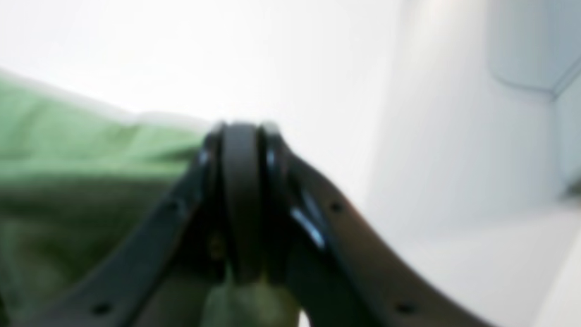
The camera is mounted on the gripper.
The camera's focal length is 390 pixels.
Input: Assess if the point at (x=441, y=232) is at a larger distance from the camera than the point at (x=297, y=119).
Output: Nope.
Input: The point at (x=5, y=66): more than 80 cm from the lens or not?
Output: Nope.
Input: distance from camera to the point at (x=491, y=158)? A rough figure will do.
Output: Roughly 35 cm from the viewpoint.
